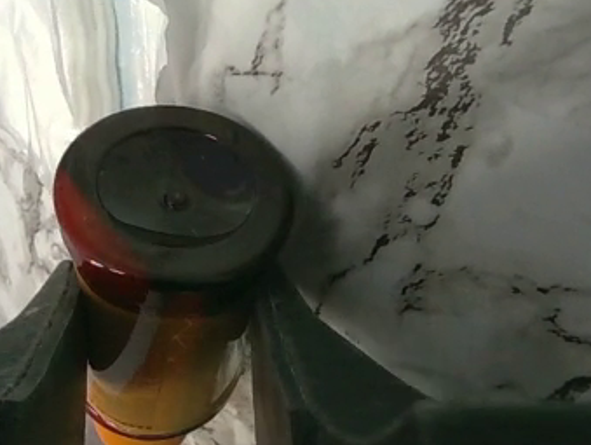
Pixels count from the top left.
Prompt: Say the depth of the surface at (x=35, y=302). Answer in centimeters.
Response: 11.3 cm

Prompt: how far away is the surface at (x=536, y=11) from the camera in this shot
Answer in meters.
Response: 0.087 m

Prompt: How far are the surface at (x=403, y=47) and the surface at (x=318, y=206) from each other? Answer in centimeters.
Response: 4.0 cm

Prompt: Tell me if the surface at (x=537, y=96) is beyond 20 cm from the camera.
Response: no

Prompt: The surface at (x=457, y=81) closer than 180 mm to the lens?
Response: yes

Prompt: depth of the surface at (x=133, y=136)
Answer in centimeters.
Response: 13.0 cm

